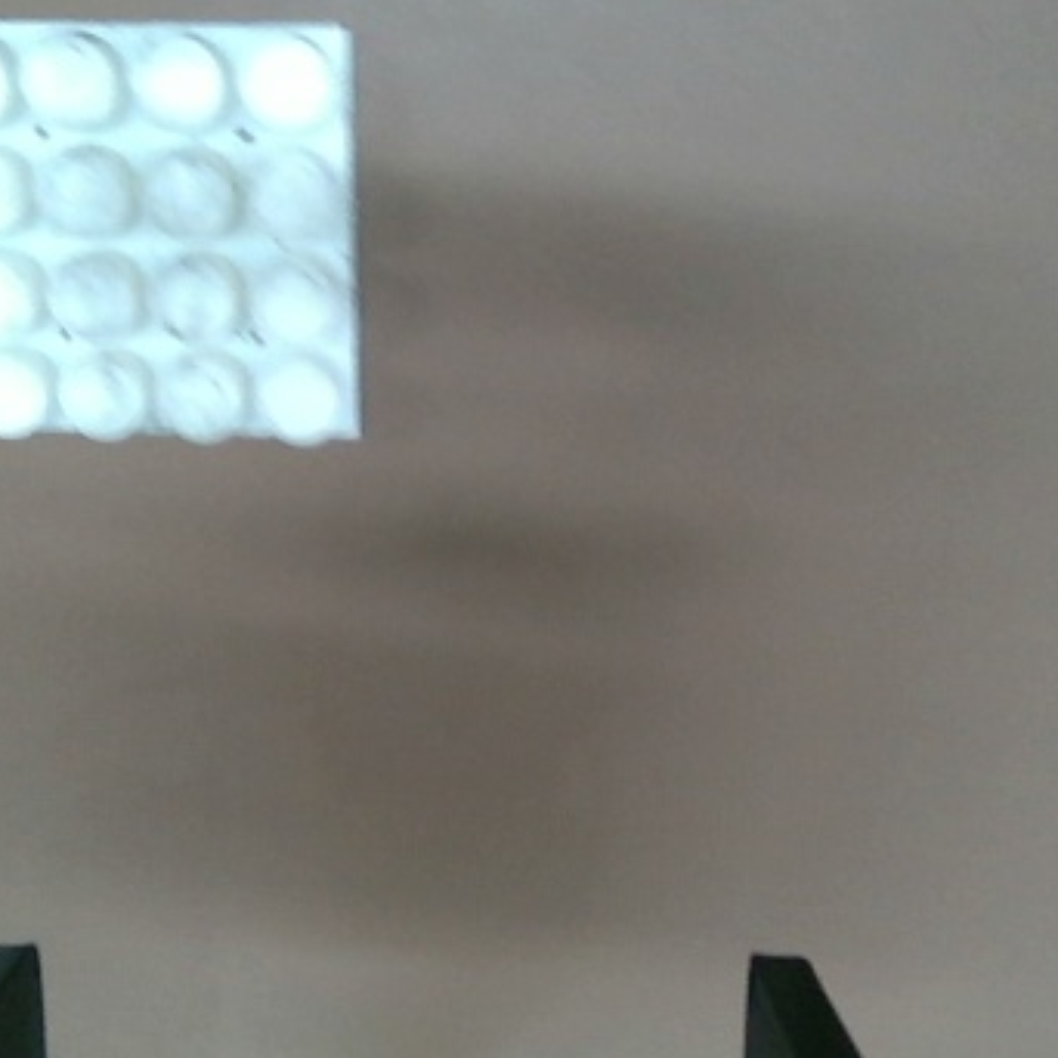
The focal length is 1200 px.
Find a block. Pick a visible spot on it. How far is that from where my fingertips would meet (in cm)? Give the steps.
Where the fingertips would meet: at (405, 979), depth: about 16.4 cm
Block: at (137, 180), depth: about 36.5 cm
Ahead = object depth - fingertip depth = 36.5 - 16.4 = 20.1 cm
Right of the fingertips: about -9.5 cm
Down from the fingertips: about -17.0 cm
Total distance = sqrt(ahead^2 + right^2 + down^2) = sqrt(20.1^2 + (-9.5)^2 + (-17.0)^2) = 28.0 cm
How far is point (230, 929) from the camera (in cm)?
49.1
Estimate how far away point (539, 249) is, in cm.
38.4
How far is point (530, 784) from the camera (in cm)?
46.1
